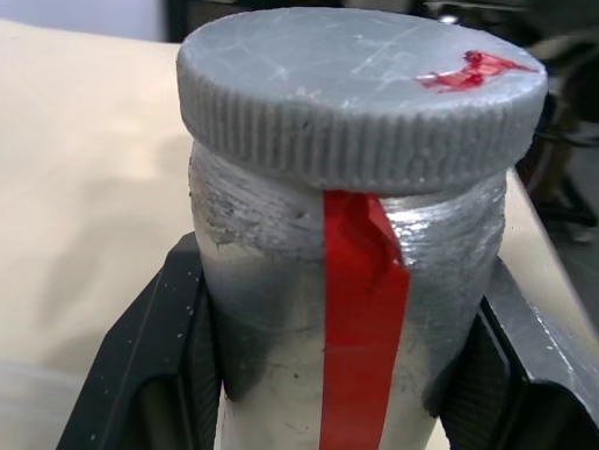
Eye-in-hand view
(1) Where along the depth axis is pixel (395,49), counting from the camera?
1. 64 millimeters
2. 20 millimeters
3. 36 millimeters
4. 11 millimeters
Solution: 1. 64 millimeters
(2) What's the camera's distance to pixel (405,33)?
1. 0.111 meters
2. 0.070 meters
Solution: 2. 0.070 meters
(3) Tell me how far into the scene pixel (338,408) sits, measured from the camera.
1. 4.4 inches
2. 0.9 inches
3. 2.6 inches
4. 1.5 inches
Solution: 3. 2.6 inches
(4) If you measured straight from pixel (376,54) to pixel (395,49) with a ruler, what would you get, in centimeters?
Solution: 0.4 centimeters.
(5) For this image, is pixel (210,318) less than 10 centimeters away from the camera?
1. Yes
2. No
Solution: 1. Yes
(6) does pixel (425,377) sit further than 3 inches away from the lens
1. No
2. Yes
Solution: 1. No
